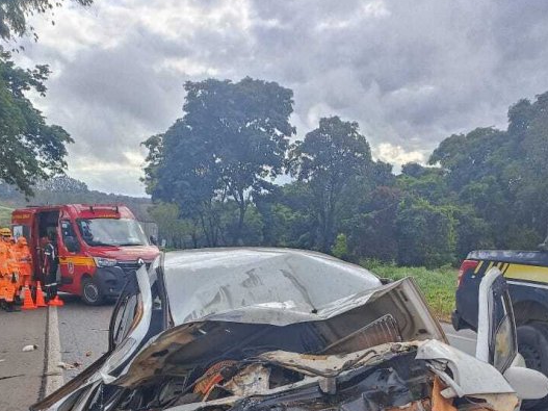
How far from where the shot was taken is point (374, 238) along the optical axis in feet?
100

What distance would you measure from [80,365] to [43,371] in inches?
16.4

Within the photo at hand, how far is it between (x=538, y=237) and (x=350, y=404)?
32.0 meters

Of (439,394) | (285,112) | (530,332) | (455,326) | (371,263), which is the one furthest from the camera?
(285,112)

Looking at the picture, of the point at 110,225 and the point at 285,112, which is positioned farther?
the point at 285,112

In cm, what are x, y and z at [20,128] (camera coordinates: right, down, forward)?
(-891, -270, 1894)

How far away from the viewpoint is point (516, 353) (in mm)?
3031

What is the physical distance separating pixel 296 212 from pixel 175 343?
110ft

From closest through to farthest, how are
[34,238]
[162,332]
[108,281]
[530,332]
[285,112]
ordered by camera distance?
[162,332] → [530,332] → [108,281] → [34,238] → [285,112]

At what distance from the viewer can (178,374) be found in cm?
279

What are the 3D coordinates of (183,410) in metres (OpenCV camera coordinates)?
(-0.39, 0.89, 2.31)

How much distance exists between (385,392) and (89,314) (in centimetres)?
962

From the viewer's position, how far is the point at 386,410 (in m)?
2.13

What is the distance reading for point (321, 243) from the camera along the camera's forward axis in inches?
1371

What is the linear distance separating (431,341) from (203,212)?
32379mm

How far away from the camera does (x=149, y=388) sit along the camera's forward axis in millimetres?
2790

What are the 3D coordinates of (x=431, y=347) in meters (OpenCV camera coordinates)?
(0.67, 0.60, 2.28)

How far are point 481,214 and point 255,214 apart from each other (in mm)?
15501

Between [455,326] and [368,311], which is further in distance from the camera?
[455,326]

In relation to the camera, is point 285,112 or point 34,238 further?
point 285,112

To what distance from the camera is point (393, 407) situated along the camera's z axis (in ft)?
7.01

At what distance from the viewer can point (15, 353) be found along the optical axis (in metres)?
7.30

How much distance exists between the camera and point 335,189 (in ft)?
114
